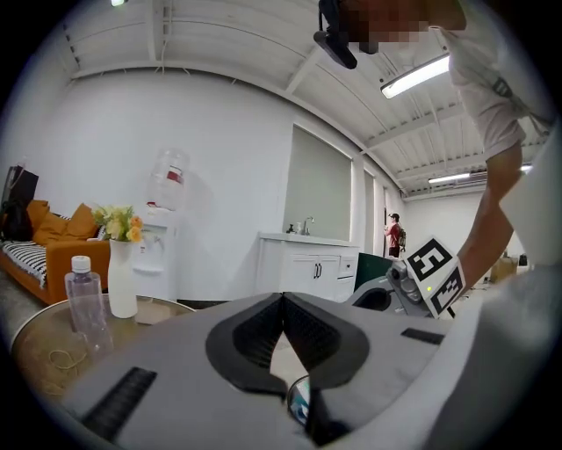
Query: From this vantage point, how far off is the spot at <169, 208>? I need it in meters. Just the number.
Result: 0.83
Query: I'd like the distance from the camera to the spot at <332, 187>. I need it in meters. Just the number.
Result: 2.10
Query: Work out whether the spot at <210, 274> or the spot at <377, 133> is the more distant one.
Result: spot at <377, 133>
